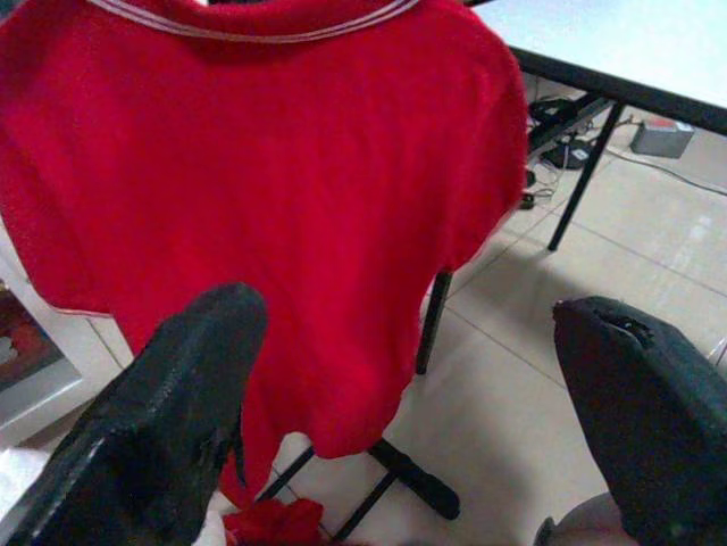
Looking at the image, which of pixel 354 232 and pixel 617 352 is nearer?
pixel 617 352

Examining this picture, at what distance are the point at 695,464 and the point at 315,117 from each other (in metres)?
0.310

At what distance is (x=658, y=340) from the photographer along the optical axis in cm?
7.3

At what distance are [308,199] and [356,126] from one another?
7.0 cm

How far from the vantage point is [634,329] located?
0.078m

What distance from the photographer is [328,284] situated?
0.437 metres

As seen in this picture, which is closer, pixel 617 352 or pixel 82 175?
pixel 617 352

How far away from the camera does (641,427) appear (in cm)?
7.1

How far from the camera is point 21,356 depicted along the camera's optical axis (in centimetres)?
89.6

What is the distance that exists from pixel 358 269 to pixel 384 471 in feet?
1.956

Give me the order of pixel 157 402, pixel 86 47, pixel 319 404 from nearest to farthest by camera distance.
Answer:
pixel 157 402 < pixel 86 47 < pixel 319 404

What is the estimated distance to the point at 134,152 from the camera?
1.047 feet

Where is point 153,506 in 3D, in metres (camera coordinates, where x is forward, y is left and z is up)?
(0.062, 0.029, -0.032)

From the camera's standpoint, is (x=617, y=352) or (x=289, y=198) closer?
(x=617, y=352)

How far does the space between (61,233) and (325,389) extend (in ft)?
1.015

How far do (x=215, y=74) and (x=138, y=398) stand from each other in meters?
0.280

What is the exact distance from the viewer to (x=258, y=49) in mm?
287

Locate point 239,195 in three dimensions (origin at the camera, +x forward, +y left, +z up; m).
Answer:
(0.356, 0.099, 0.059)

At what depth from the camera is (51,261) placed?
377 millimetres

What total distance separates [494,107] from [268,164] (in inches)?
6.70

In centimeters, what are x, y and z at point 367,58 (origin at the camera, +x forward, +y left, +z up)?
(31.0, 0.0, 14.3)

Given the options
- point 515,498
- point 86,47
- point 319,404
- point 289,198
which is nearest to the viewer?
point 86,47

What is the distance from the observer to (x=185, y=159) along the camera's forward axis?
329mm
